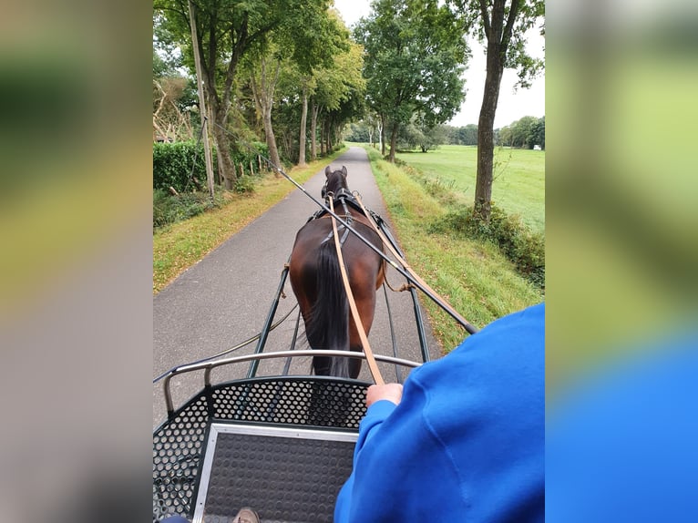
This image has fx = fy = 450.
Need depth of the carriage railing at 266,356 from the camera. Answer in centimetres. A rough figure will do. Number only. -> 196
